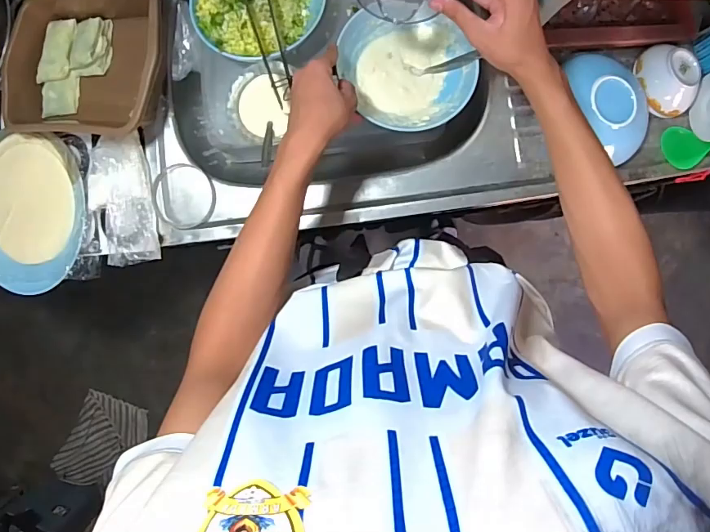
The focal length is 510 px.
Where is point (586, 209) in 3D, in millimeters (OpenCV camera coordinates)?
(215, -46, 432)

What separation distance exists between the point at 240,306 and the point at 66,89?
0.501 m

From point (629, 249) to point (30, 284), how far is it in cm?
83.2

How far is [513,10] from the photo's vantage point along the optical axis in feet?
1.373

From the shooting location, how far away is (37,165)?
682 mm

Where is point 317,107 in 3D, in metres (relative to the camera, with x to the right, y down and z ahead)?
(-0.039, -0.162, 0.499)

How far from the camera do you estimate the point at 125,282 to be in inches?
60.99

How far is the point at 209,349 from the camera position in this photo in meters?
0.439

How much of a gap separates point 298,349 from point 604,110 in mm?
521

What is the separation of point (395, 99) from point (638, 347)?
0.434 m

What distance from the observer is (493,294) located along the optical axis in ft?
1.441

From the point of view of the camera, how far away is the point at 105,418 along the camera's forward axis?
1.577 m

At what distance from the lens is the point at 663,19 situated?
2.155ft

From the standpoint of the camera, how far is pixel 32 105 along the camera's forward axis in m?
0.666

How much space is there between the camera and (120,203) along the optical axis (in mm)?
655

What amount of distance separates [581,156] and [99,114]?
0.678 metres

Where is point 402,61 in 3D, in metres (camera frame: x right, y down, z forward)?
(0.063, -0.271, 0.629)
